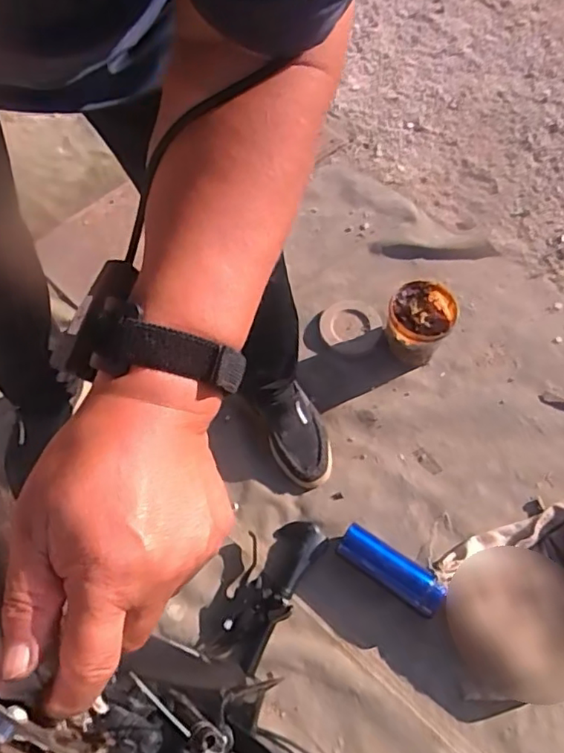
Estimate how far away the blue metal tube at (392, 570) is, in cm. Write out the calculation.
Edge pixels: (343, 534), (442, 604)
Real size ≈ 19.3 cm
Size in the image = sqrt((442 - 343)^2 + (604 - 534)^2) = 121 px
Focal length ≈ 570 px
Depth = focal length * real size / size in the image = 570 * 19.3 / 121 = 90.9 cm
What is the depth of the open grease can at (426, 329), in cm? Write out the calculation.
Edge pixels: (420, 279), (420, 366)
Real size ≈ 16.7 cm
Size in the image = 366 - 279 = 87 px
Depth = focal length * real size / size in the image = 570 * 16.7 / 87 = 109.4 cm
